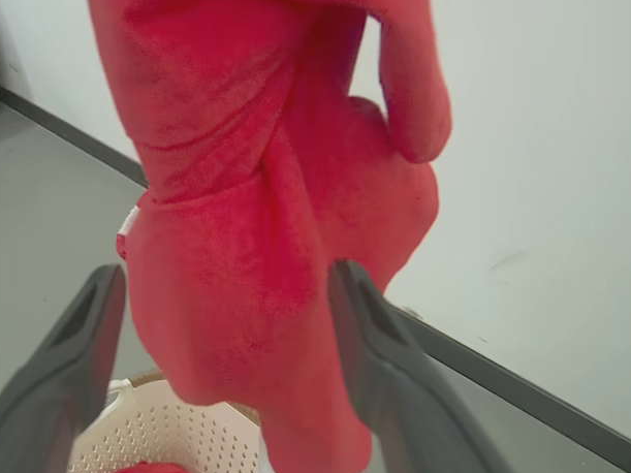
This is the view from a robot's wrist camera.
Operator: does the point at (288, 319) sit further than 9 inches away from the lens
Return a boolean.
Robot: false
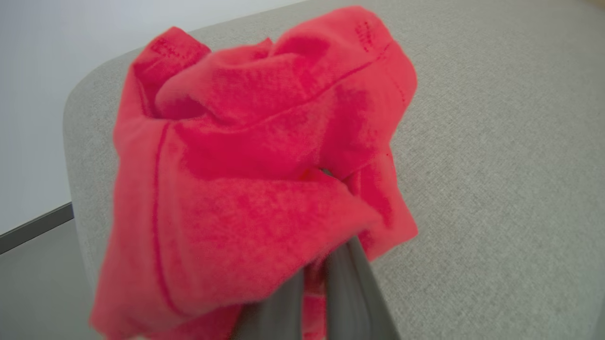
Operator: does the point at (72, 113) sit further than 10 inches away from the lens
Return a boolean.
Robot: false
